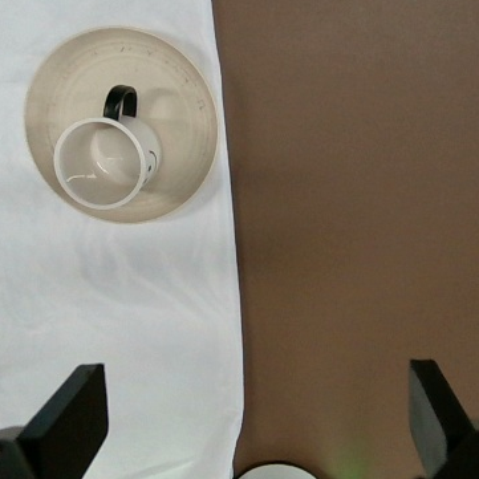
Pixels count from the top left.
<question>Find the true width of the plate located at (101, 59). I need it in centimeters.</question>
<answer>22.2 cm</answer>
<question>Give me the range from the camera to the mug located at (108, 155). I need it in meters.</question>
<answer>0.607 m</answer>
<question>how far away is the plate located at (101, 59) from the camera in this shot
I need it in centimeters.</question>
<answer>58.8 cm</answer>
